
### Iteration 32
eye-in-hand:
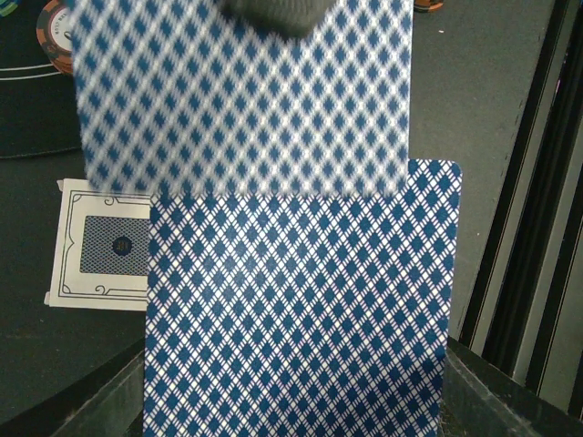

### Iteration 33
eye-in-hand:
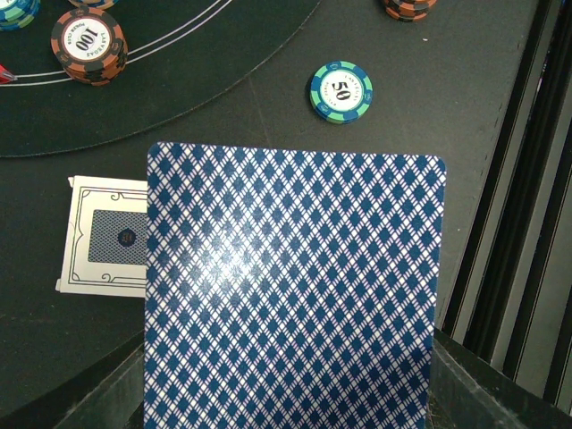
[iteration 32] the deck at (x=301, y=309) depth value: 7.5 cm.
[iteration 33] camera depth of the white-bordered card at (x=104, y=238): 19.0 cm.
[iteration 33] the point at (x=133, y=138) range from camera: 21.6 cm.
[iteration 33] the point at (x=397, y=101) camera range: 23.2 cm.
